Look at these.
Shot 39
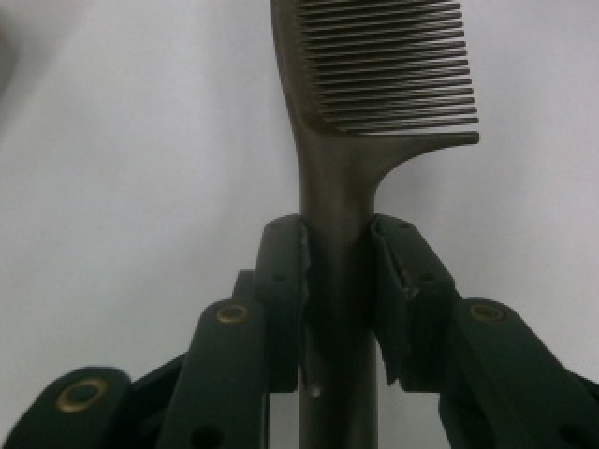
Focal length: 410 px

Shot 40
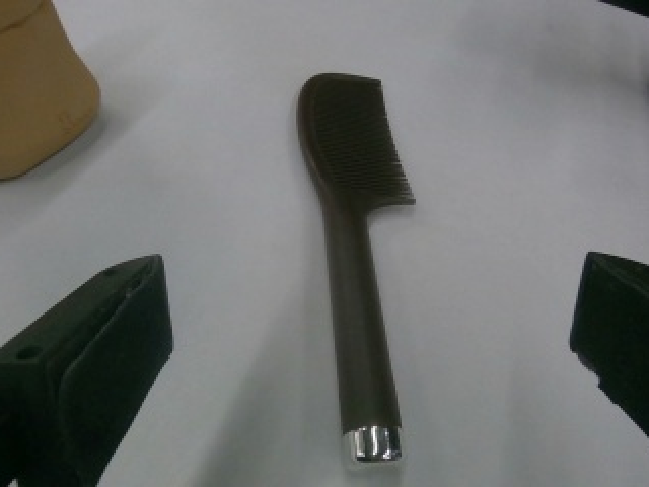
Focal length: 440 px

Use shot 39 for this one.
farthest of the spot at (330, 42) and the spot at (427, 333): the spot at (330, 42)
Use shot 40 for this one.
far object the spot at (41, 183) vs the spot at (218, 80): the spot at (218, 80)
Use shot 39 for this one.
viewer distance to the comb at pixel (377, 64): 3.6 inches
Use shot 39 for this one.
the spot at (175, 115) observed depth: 5.4 inches
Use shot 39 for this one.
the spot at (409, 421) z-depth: 4.8 inches
